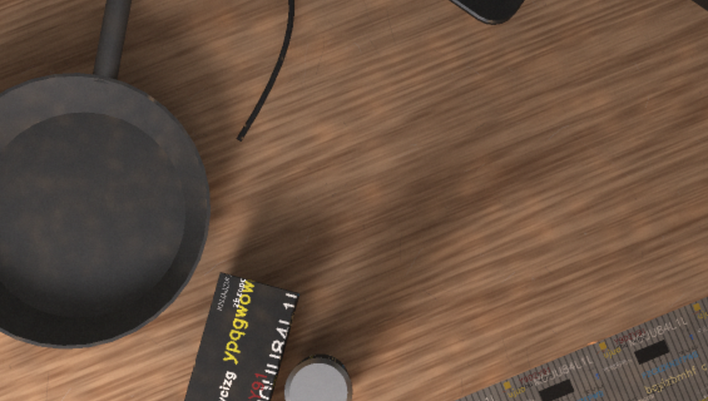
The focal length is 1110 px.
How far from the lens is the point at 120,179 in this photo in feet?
3.30

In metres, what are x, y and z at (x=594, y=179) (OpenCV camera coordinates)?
(0.222, -0.019, 1.018)

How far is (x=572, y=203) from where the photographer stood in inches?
39.98

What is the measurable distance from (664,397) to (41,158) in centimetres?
109.6

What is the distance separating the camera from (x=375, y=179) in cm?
101.5

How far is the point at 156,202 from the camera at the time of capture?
3.295ft

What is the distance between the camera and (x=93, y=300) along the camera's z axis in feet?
3.26

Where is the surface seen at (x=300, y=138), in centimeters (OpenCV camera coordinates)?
(-4.9, -5.7, 101.8)

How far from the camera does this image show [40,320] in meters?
0.98

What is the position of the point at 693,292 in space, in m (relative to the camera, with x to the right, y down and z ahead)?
(0.311, 0.084, 1.008)

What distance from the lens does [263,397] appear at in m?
0.93

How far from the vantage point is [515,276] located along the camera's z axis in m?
1.01

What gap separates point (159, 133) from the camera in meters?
1.00
